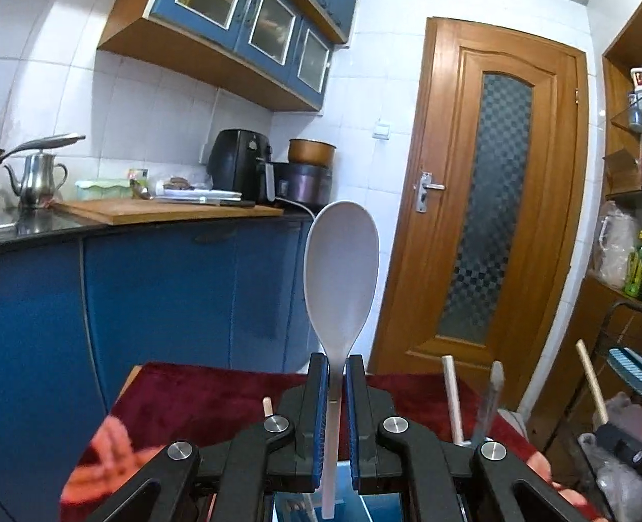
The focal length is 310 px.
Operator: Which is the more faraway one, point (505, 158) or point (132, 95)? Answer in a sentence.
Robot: Of point (505, 158) and point (132, 95), the one farther from the camera is point (505, 158).
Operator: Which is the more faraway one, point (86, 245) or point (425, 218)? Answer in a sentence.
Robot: Of point (86, 245) and point (425, 218), the one farther from the camera is point (425, 218).
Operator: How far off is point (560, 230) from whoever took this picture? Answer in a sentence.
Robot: Seen from the camera, point (560, 230) lies at a depth of 112.4 centimeters.
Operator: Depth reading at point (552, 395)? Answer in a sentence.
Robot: The camera is separated from point (552, 395) by 99.5 centimeters.
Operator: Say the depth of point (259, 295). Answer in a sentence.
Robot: The z-distance from the camera to point (259, 295) is 104.3 centimeters.
